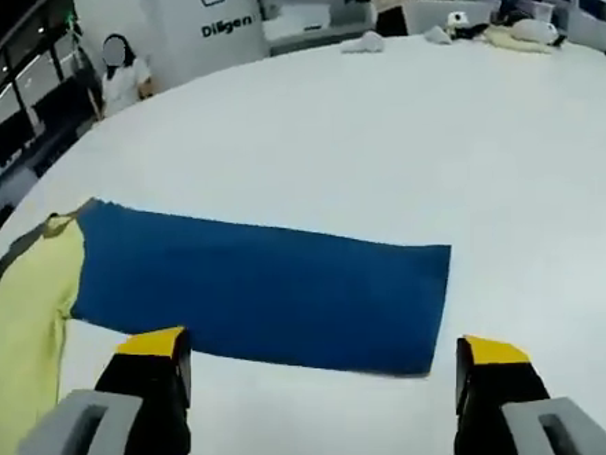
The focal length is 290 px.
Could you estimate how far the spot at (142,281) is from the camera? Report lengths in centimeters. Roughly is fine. Around 22 cm.
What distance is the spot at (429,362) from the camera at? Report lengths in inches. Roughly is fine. It's about 5 in away.
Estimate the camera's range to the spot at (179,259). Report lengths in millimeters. Around 230 mm.
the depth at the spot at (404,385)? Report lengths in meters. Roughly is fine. Around 0.13 m.
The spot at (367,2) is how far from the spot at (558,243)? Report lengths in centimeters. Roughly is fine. Around 269 cm, point to point.
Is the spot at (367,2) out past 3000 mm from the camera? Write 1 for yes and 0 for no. 0
